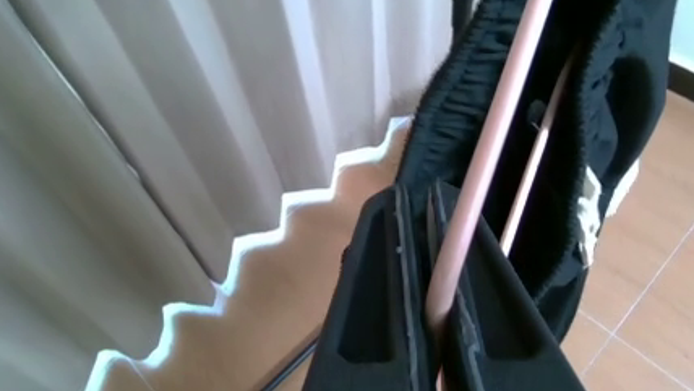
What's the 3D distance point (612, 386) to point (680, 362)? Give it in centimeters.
16.7 centimeters
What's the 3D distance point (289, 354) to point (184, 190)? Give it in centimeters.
44.8 centimeters
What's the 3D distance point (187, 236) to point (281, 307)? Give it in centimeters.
30.5 centimeters
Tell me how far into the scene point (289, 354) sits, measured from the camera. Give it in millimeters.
1216 millimeters
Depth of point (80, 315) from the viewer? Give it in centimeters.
104.5 centimeters
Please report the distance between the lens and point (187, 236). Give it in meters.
1.125 meters
